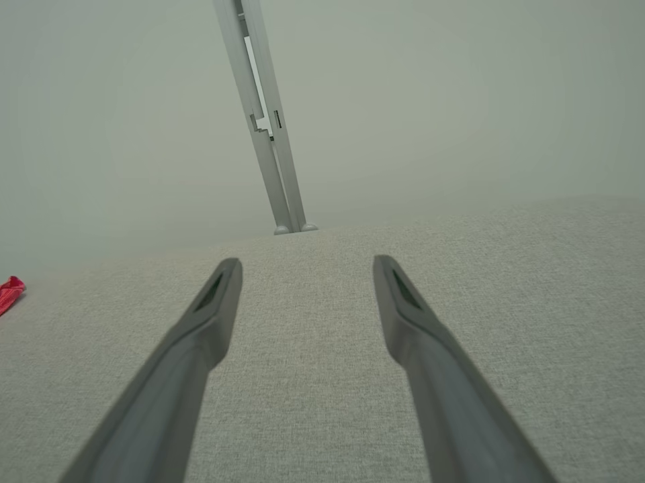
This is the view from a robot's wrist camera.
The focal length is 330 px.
how far away is pixel (104, 331) from the camera in this shot
A rough figure will do.
336 mm
Camera distance of pixel (509, 294)? A rough figure will do.
294 mm
How far apart, point to point, are pixel (323, 301) and pixel (564, 282)? A rough figure will do.
208 mm
Compute the depth of pixel (73, 131) in camera coordinates. A rough figure will do.
710 mm
